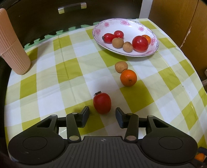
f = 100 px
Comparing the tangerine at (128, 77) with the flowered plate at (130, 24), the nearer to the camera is the tangerine.
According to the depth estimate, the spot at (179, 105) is 174mm from the camera.
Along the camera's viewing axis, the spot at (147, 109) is 172mm out.
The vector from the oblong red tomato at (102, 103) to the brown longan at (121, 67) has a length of 91mm.
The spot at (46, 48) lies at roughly 243mm from the camera.
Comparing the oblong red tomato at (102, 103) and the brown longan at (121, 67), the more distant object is the brown longan.
